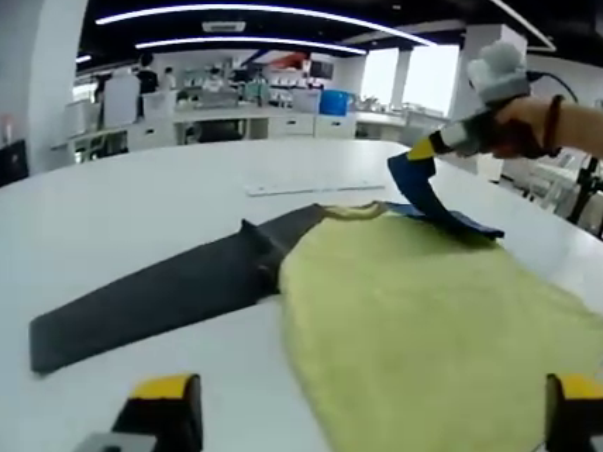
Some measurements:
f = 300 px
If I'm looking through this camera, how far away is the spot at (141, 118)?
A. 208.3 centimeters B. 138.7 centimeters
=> A
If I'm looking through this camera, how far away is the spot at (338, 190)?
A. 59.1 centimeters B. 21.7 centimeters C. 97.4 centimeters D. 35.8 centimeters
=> A
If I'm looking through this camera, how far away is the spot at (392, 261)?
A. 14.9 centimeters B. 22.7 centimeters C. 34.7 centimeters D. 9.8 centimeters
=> C
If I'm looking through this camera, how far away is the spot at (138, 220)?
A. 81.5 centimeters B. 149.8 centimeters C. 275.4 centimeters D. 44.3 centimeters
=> D
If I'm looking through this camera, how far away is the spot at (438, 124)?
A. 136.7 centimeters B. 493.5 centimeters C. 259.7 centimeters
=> C
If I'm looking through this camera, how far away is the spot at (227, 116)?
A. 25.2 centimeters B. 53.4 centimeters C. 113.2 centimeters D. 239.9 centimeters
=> D
